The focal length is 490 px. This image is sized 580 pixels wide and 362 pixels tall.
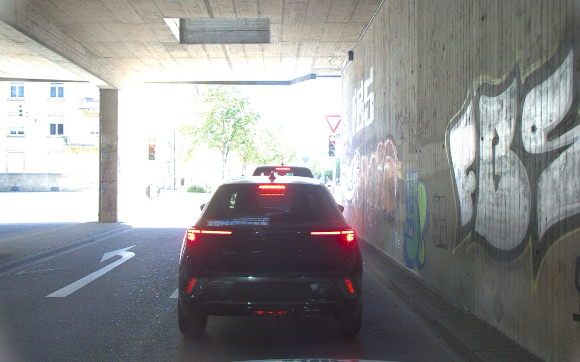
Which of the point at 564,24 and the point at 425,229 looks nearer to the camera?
the point at 564,24

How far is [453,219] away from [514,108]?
74.6 inches

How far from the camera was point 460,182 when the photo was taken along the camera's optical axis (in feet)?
19.3

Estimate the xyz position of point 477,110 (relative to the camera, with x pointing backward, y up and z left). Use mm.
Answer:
(-5406, 715, -2024)

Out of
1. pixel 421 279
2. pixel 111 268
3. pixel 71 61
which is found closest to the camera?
pixel 421 279

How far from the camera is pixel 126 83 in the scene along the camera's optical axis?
1608 centimetres

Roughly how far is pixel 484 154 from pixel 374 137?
578cm

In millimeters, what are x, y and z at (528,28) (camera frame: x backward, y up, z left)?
(-4313, 1262, -2066)

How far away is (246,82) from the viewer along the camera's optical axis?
17.6 m

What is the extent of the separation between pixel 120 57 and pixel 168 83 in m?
3.71

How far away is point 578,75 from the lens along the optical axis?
360 cm

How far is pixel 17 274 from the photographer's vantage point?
7608 millimetres

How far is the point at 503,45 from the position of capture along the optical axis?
4.74m

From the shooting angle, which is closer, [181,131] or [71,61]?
[71,61]

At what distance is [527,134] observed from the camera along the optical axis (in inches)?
170

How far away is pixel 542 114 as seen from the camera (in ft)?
13.4

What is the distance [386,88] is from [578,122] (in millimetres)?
6251

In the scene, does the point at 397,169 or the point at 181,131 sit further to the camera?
the point at 181,131

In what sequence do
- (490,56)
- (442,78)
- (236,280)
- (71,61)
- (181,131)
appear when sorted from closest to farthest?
(236,280) → (490,56) → (442,78) → (71,61) → (181,131)

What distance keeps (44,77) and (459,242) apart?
15.7 m

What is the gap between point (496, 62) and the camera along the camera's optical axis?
16.1 ft

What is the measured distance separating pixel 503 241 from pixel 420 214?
2.64 metres

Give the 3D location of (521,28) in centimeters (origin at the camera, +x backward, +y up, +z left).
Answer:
(-442, 130, -206)
